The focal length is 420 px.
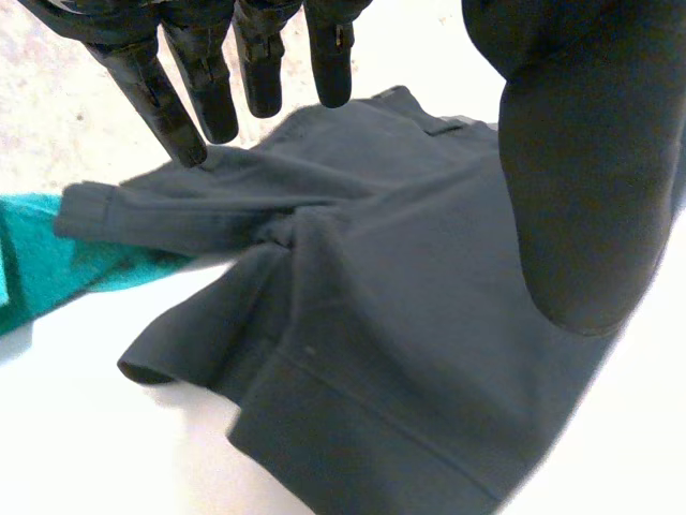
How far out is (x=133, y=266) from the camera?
0.32 meters

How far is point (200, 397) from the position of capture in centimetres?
23.8

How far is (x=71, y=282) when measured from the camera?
0.31 m

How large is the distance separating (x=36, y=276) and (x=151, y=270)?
75mm

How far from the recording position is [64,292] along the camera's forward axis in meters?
0.30

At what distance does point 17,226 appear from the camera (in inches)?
11.45

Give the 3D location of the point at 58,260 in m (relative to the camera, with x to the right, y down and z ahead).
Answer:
(-0.209, -0.001, 0.305)

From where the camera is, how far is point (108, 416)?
229 mm

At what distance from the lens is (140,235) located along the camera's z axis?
1.046 ft

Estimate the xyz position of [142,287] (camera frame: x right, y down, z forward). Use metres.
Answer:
(-0.150, 0.019, 0.311)

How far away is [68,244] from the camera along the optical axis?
1.016ft

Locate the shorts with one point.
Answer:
(396, 300)
